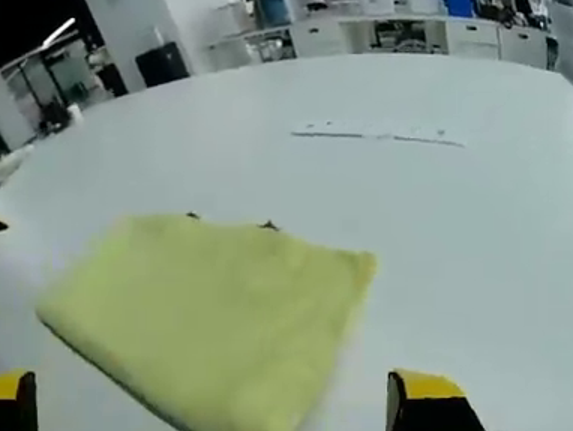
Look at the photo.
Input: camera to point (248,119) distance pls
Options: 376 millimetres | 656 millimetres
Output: 656 millimetres
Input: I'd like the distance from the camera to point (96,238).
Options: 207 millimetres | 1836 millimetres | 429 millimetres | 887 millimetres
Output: 429 millimetres
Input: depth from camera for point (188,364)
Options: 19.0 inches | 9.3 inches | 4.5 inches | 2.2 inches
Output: 9.3 inches
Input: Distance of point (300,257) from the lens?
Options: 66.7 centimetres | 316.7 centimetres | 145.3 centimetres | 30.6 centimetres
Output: 30.6 centimetres
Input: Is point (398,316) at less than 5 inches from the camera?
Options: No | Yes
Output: No
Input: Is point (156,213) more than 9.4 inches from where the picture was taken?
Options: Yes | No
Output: Yes
